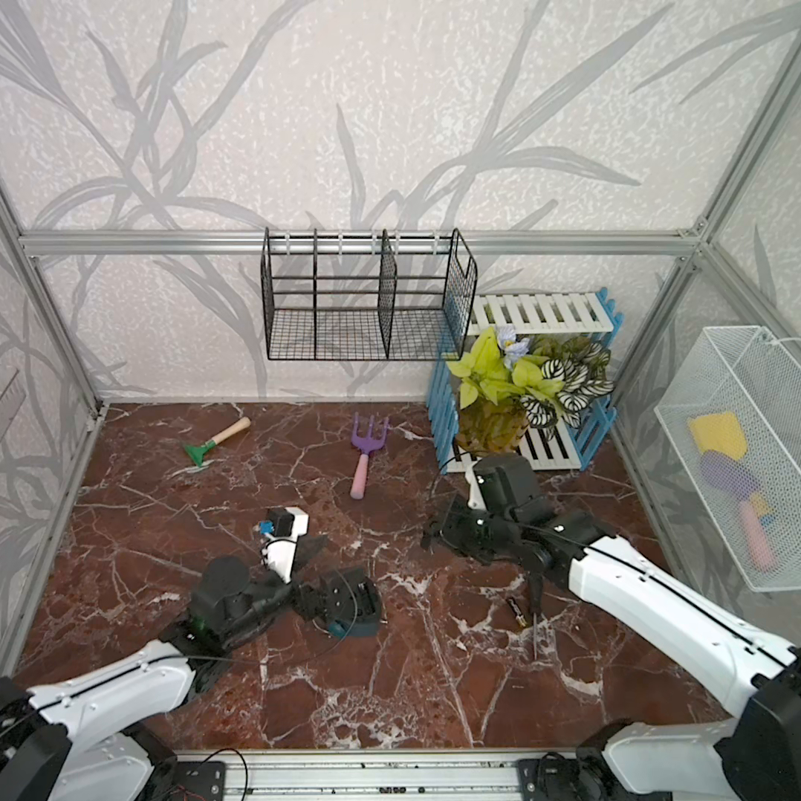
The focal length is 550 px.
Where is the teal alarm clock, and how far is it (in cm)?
(349, 613), 87.4 cm
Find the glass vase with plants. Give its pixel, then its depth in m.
(507, 381), 0.939 m
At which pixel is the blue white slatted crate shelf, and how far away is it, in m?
(550, 313), 0.990 m
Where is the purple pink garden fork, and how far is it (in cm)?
(365, 443), 115.5 cm
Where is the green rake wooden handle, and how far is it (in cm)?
(200, 452), 114.3 cm
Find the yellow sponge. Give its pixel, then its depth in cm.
(710, 429), 87.2 cm
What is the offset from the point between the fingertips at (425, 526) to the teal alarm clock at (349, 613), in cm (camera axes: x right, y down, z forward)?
-11.4, 14.5, 4.0
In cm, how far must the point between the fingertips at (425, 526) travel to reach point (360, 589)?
16.0
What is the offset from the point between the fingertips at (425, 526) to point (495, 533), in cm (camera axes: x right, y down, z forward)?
5.9, -1.3, -15.6
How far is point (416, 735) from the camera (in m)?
0.80
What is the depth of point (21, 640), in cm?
90.0
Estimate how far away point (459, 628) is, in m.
0.90
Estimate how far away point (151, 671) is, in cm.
56.7
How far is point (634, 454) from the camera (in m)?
1.20
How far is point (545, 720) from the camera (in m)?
0.82
